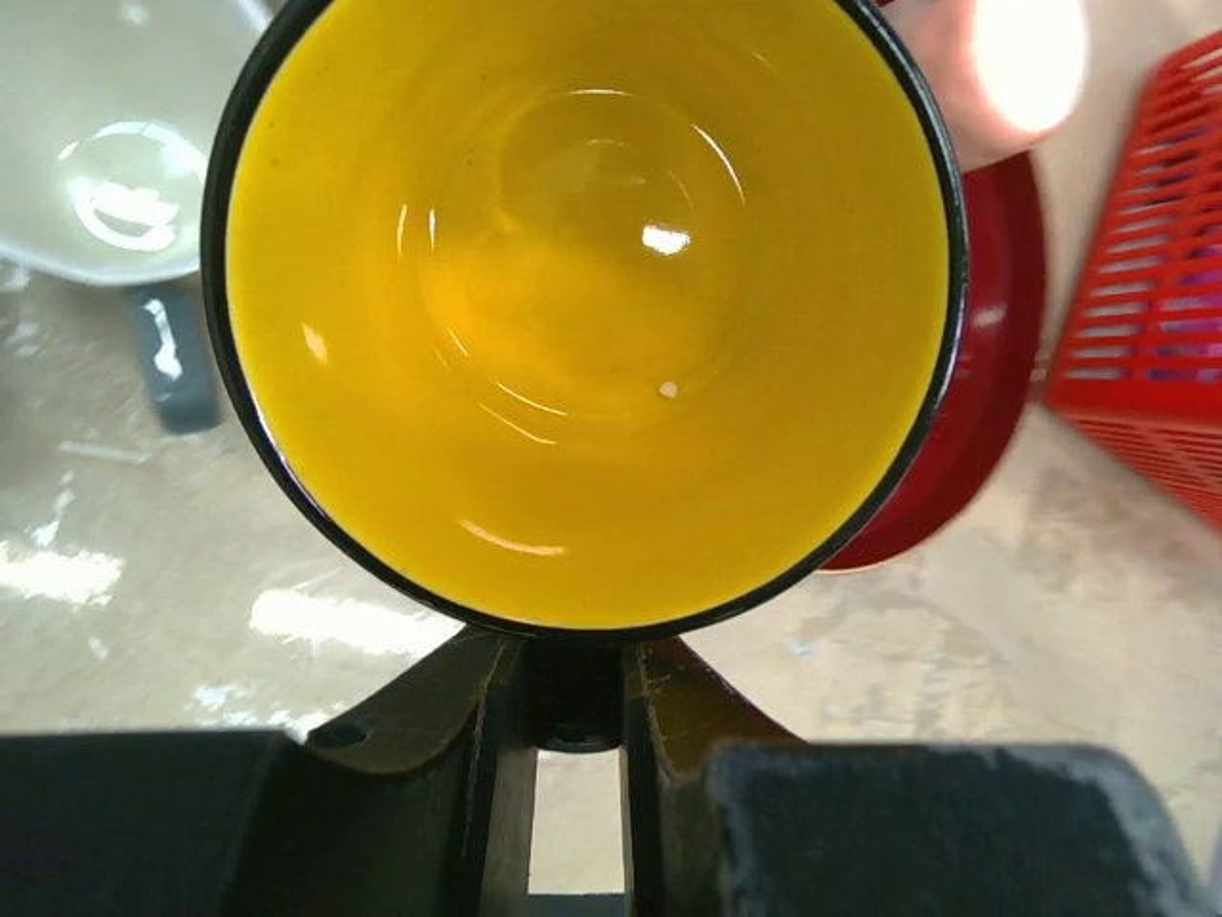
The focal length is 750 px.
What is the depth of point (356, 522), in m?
0.095
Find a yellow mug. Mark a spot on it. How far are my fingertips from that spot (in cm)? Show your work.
Where the fingertips would meet: at (582, 587), depth ≈ 14.8 cm
Yellow mug: at (583, 287), depth ≈ 14.8 cm
Ahead = object depth - fingertip depth = 14.8 - 14.8 = 0.0 cm
Right of the fingertips ≈ 0.0 cm
Down from the fingertips ≈ -6.0 cm
Total distance = sqrt(ahead^2 + right^2 + down^2) = sqrt(0.0^2 + 0.0^2 + (-6.0)^2) = 6.0 cm
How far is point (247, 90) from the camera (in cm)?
8.0
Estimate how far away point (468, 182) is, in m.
0.130
